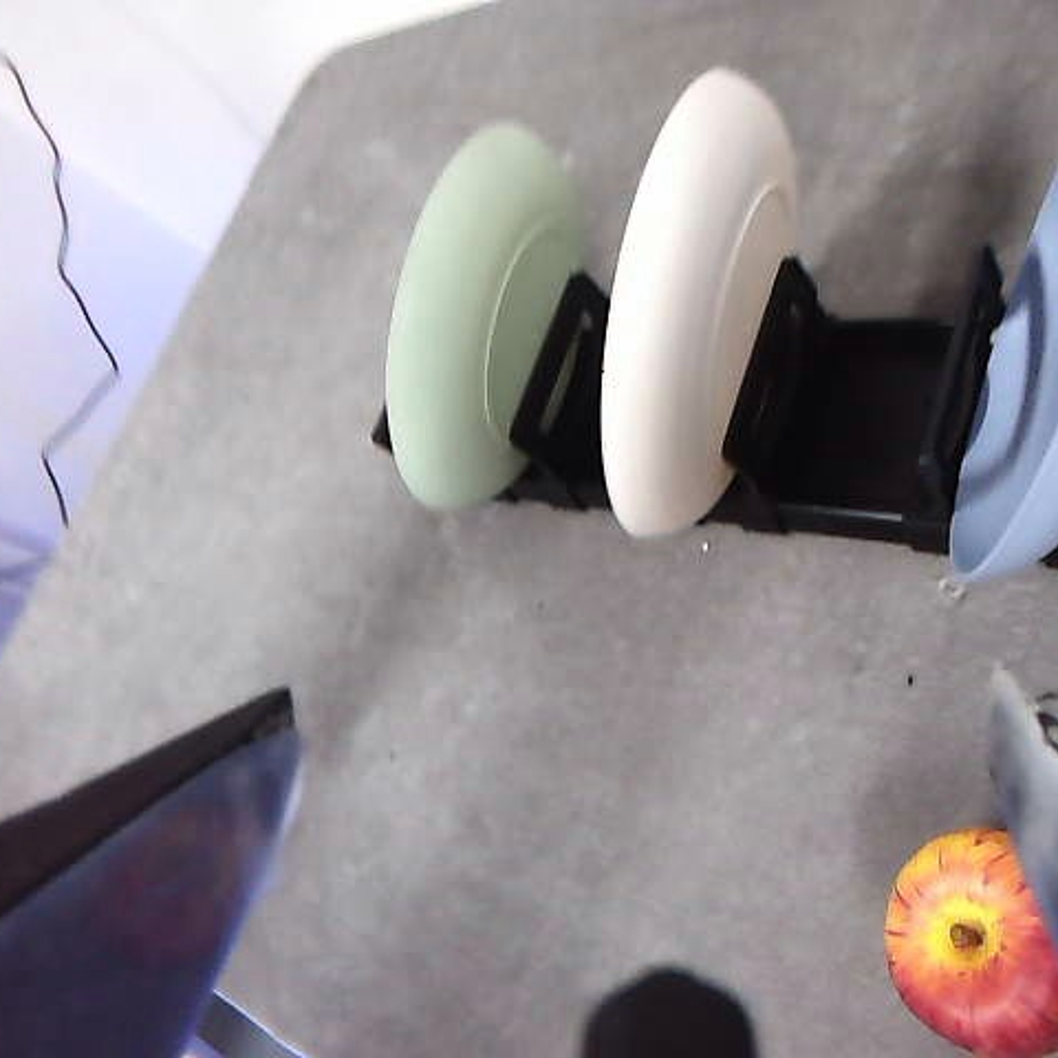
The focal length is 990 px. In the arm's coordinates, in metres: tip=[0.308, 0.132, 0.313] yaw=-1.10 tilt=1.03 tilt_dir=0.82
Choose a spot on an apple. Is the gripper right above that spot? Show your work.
Apple: pixel (973, 959)
Going straight down, the gripper lands at: (1016, 971)
Offset right in the picture ≈ -0.013 m
Offset up in the picture ≈ 0.005 m
Picture right, in the arm's axes = (cos(yaw), sin(yaw)) = (cos(-1.10), sin(-1.10)) = (0.454, -0.891)
Picture up, in the arm's axes = (-sin(yaw), cos(yaw)) = (0.891, 0.454)
Move = offset right × picture right + offset up × picture up = -0.013 × (0.454, -0.891) + 0.005 × (0.891, 0.454) = (-0.001, 0.014) m
Target = tip + move = (0.308, 0.132) + (-0.001, 0.014) = (0.307, 0.146) m
Distance to move = √((-0.001)² + 0.014²) = 0.014 m
Lined up (within 0.02 m)? 0.014 < 0.02, so yes
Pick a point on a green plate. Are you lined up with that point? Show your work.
Green plate: pixel (497, 241)
Going straight down, the gripper lands at: (1016, 971)
Offset right in the picture ≈ -0.152 m
Offset up in the picture ≈ 0.298 m
Picture right, in the arm's axes = (cos(yaw), sin(yaw)) = (cos(-1.10), sin(-1.10)) = (0.454, -0.891)
Picture up, in the arm's axes = (-sin(yaw), cos(yaw)) = (0.891, 0.454)
Move = offset right × picture right + offset up × picture up = -0.152 × (0.454, -0.891) + 0.298 × (0.891, 0.454) = (0.197, 0.271) m
Target = tip + move = (0.308, 0.132) + (0.197, 0.271) = (0.505, 0.403) m
Distance to move = √(0.197² + 0.271²) = 0.335 m
Lined up (within 0.02 m)? 0.335 ≥ 0.02, so no
